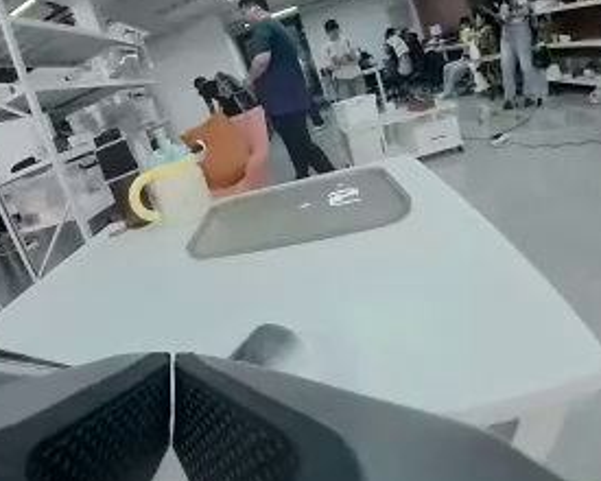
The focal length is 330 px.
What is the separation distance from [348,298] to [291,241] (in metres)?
0.166

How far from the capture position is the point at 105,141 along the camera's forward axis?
654 millimetres

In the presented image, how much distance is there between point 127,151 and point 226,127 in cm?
159.4

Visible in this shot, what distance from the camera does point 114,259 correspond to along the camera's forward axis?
1.966 feet

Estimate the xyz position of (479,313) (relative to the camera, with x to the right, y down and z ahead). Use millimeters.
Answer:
(158, 64, 298)

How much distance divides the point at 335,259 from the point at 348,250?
2.5 cm

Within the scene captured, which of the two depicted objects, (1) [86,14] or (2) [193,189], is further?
(1) [86,14]

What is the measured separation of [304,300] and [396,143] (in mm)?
3053

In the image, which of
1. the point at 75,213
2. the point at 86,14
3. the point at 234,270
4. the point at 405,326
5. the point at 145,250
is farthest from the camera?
the point at 86,14

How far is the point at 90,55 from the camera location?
7.395ft

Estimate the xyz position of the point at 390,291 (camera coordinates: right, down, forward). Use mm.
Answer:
(92, 53, 360)

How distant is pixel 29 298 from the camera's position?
0.502 meters

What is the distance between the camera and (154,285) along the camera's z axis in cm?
47.5

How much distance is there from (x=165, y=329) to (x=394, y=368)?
0.835ft

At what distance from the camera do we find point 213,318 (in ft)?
1.241

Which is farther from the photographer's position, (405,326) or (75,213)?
(75,213)

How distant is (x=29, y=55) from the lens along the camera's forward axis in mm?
1593

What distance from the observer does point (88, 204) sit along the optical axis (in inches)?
65.52

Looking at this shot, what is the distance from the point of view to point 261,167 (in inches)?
83.87

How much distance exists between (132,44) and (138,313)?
3.029 m

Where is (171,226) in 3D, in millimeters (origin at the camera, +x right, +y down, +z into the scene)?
(-281, -28, 697)

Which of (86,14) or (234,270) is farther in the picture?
(86,14)

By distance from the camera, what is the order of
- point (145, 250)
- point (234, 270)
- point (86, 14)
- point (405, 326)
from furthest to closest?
point (86, 14) > point (145, 250) > point (234, 270) > point (405, 326)
